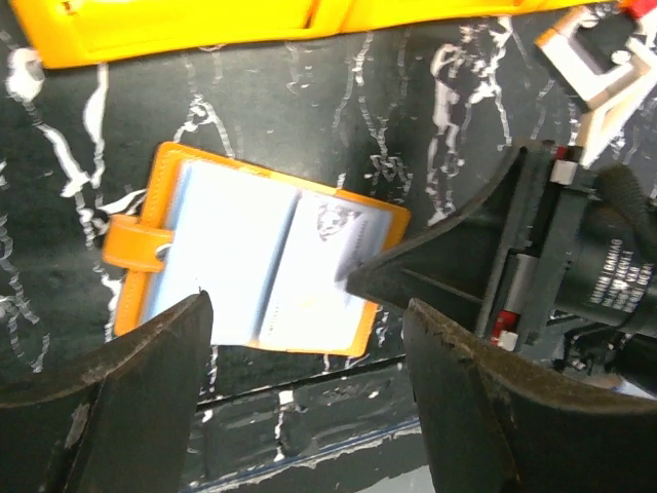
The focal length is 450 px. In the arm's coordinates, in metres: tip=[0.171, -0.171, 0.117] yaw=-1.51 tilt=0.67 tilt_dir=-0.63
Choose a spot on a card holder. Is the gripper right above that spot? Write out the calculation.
Card holder: at (247, 233)
Going straight down, the gripper lands at: (227, 228)
Error right in the image ≈ 0.011 m
Error up in the image ≈ -0.005 m
Image right, in the arm's axes = (cos(yaw), sin(yaw)) = (cos(-1.51), sin(-1.51)) = (0.061, -0.998)
Image up, in the arm's axes = (-sin(yaw), cos(yaw)) = (0.998, 0.061)
Move = error right × image right + error up × image up = 0.011 × (0.061, -0.998) + (-0.005) × (0.998, 0.061) = (-0.004, -0.011) m
New position = tip + move = (0.171, -0.171) + (-0.004, -0.011) = (0.167, -0.182) m
Length of the move = √((-0.004)² + (-0.011)²) = 0.012 m
Lined up (within 0.02 m)? 0.012 < 0.02, so yes
